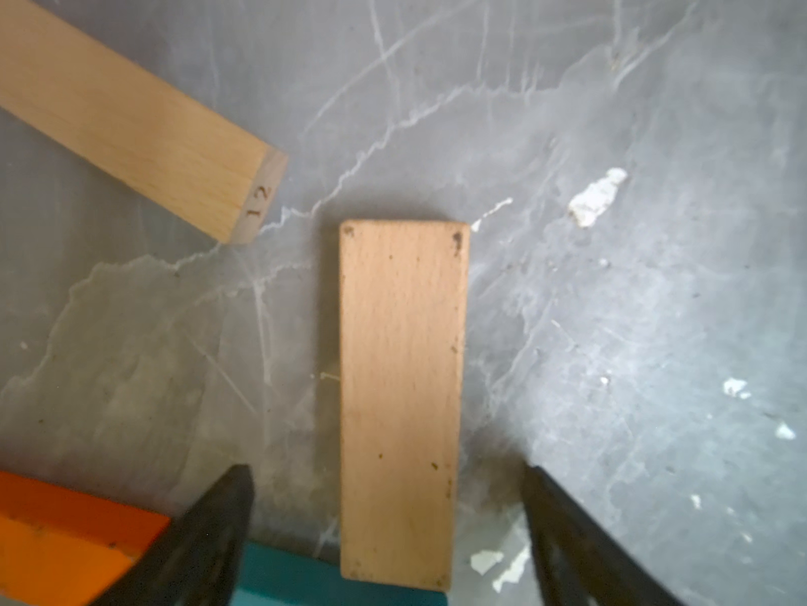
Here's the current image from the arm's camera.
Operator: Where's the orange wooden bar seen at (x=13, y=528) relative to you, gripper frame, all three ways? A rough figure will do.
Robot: Left 0.11 metres; down 0.02 metres; back 0.00 metres
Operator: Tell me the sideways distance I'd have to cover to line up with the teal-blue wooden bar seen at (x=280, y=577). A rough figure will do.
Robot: Left 0.03 metres
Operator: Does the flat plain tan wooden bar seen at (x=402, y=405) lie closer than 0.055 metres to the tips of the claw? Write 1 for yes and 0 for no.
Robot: 1
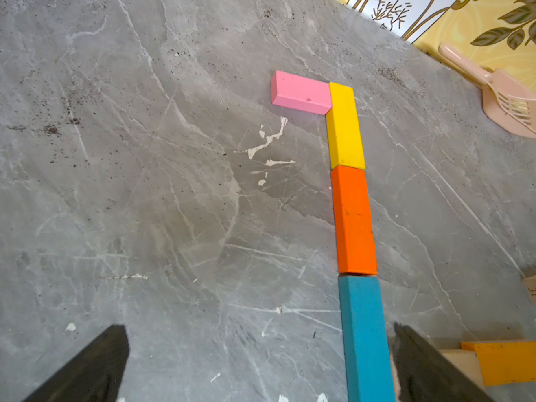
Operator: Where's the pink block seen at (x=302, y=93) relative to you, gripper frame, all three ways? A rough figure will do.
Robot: Right 0.05 metres; up 0.04 metres; forward 0.22 metres
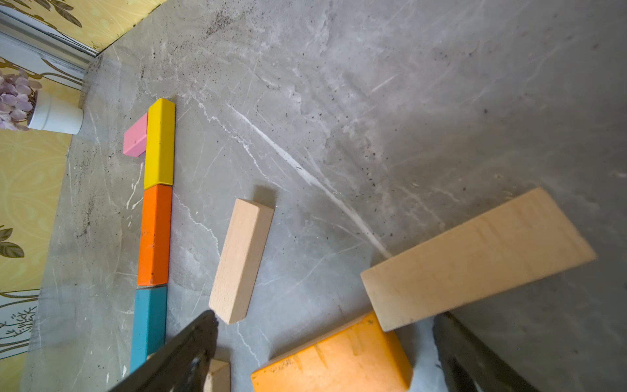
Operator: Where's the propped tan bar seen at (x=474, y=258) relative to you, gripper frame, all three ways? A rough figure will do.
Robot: Right 0.06 metres; up 0.03 metres; forward 0.00 metres
